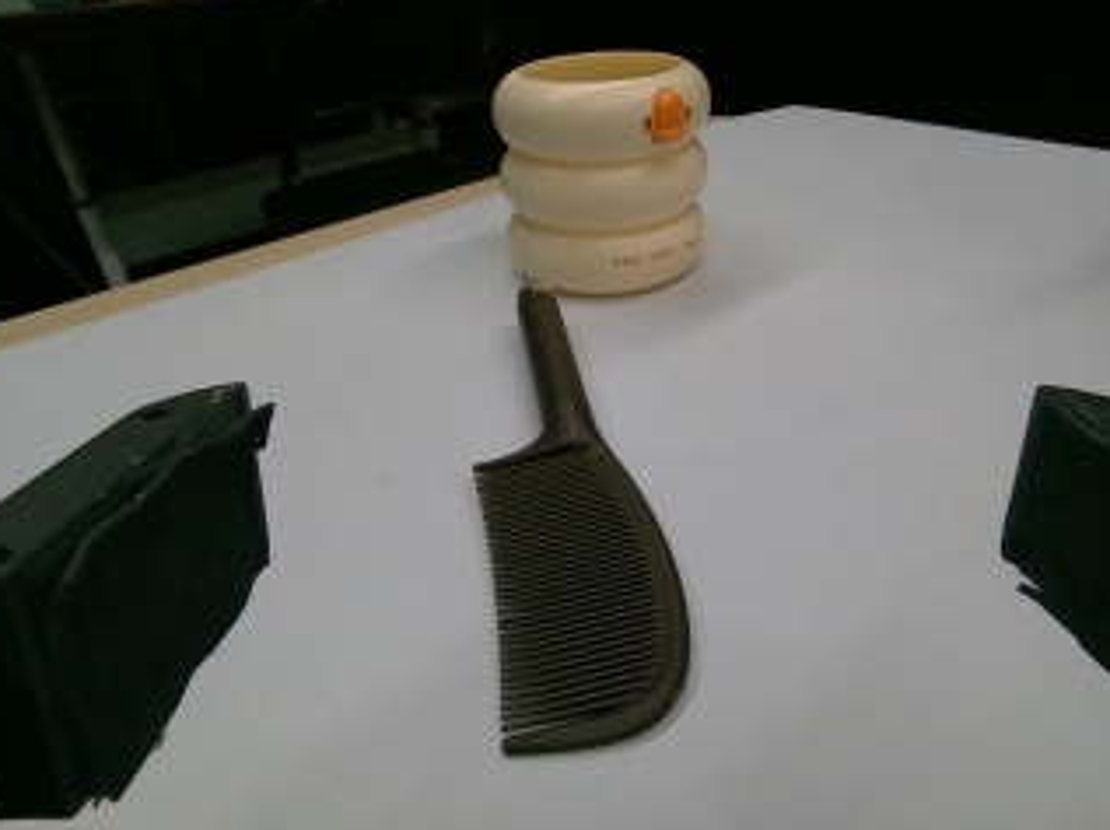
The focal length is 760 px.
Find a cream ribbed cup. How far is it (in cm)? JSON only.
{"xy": [600, 113], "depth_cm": 32.5}
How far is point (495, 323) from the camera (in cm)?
35.8
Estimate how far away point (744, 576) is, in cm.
21.6
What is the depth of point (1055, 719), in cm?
17.3
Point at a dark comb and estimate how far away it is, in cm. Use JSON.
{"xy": [593, 621], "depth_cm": 20.0}
